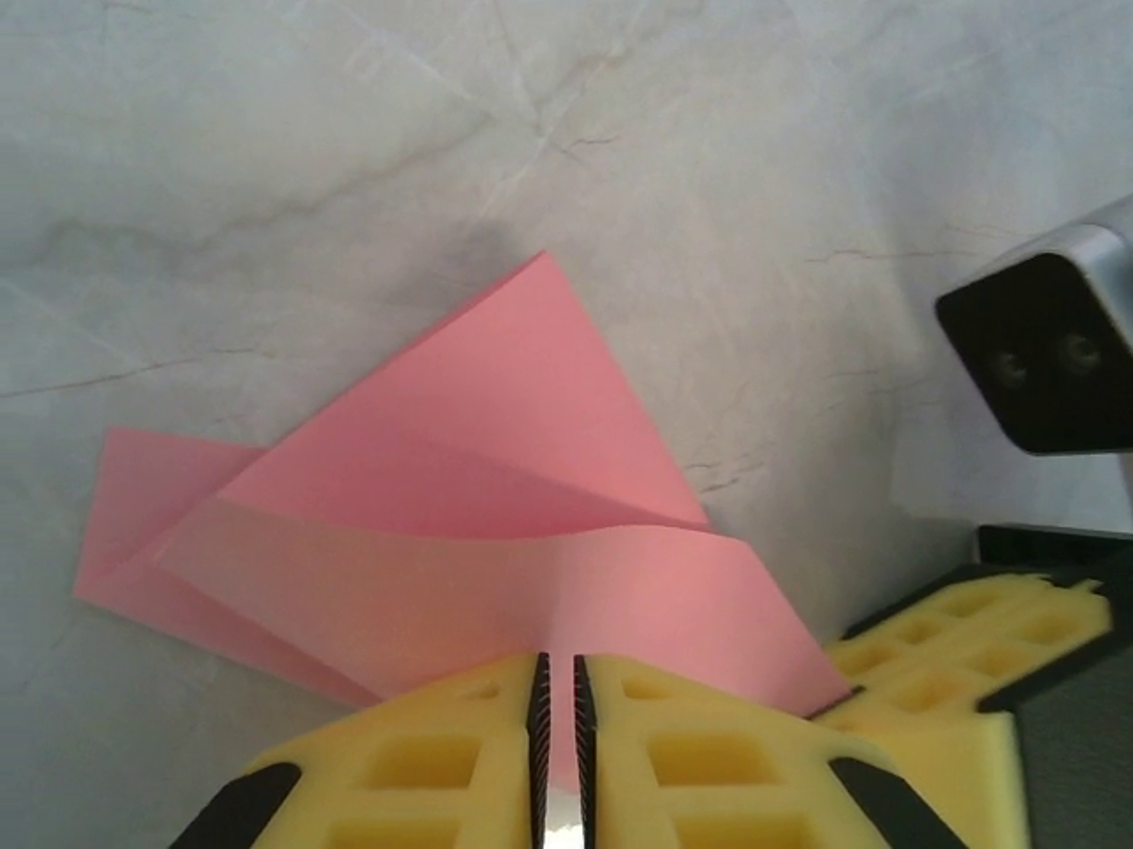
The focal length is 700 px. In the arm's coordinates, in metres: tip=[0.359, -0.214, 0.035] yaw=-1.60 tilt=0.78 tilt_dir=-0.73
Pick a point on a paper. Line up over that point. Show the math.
Paper: pixel (496, 531)
Spot straight below the gripper: (503, 665)
Error right in the picture ≈ -0.005 m
Error up in the picture ≈ 0.021 m
Picture right, in the arm's axes = (cos(yaw), sin(yaw)) = (cos(-1.60), sin(-1.60)) = (-0.029, -1.000)
Picture up, in the arm's axes = (-sin(yaw), cos(yaw)) = (1.000, -0.029)
Move = error right × picture right + error up × picture up = -0.005 × (-0.029, -1.000) + 0.021 × (1.000, -0.029) = (0.021, 0.004) m
Goal = tip + move = (0.359, -0.214) + (0.021, 0.004) = (0.380, -0.210) m
Distance to move = √(0.021² + 0.004²) = 0.021 m
Lined up to begin with (within 0.02 m)? 0.021 ≥ 0.02, so no
